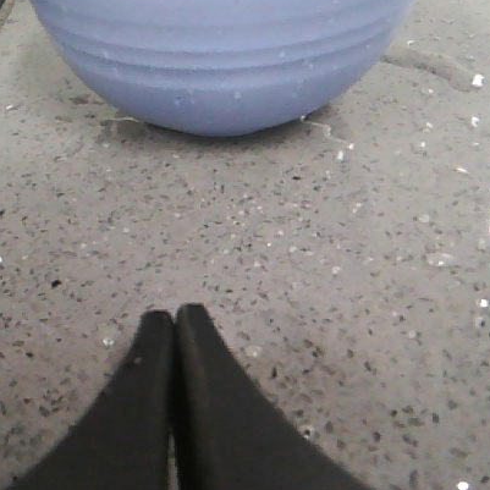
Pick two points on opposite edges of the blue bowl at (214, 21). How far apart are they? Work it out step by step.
Actual size ≈ 11.8 cm
Opposite edges: (40, 21), (398, 21)
Size in the image = 398 - 40 = 358 px
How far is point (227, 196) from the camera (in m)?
0.206
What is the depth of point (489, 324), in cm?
15.6
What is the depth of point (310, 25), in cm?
16.8
